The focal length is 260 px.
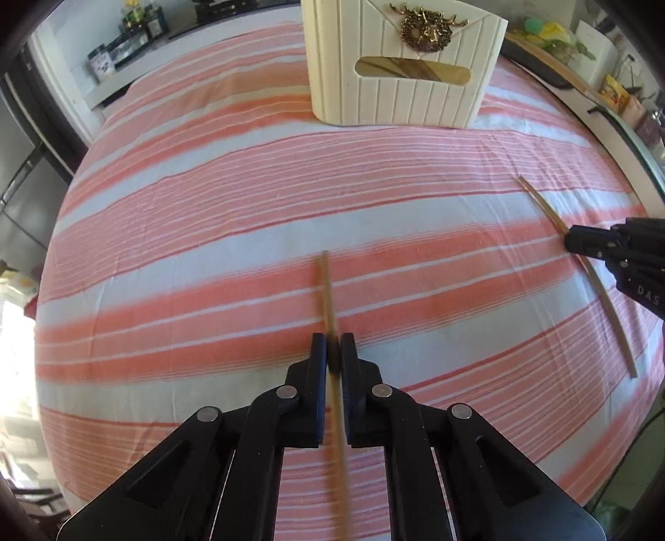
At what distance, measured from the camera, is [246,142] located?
185 mm

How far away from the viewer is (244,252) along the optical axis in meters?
0.147

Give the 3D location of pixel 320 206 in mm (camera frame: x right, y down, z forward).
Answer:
(-6, -43, 157)

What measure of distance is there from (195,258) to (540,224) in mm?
255

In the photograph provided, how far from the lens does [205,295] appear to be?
0.450ft

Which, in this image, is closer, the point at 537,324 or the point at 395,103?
the point at 537,324

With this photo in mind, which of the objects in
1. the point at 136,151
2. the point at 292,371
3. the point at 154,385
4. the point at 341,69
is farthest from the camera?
the point at 136,151

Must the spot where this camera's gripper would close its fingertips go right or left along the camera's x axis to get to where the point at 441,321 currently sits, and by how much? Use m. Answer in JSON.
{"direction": "right", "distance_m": 0.060}

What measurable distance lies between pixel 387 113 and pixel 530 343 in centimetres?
20.1

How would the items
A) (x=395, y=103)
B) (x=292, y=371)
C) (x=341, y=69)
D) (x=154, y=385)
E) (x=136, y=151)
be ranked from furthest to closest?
(x=136, y=151)
(x=395, y=103)
(x=341, y=69)
(x=154, y=385)
(x=292, y=371)

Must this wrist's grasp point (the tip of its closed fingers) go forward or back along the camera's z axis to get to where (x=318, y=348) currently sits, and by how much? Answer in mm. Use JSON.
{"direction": "back", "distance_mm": 25}

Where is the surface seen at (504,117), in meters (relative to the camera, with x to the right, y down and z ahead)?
(0.204, -0.185, 0.206)

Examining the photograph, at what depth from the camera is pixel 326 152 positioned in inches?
6.96

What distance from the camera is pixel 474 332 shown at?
124 mm

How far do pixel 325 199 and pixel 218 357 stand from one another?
0.375ft

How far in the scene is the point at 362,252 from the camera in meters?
0.145

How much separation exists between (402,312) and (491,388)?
0.226 feet

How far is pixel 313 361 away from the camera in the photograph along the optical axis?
9.6 centimetres

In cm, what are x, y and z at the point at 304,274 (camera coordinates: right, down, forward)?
(-1.4, 0.0, 14.0)

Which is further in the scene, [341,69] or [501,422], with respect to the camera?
[341,69]

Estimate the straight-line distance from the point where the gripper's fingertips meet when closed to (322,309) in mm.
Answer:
18

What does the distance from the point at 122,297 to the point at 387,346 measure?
0.582ft

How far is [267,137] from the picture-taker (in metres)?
0.186

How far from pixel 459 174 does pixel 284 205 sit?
13.2 centimetres

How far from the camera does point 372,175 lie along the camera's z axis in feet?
0.546

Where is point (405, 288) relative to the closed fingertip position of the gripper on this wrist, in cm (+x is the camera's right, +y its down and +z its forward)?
(4.1, -2.8, 0.5)
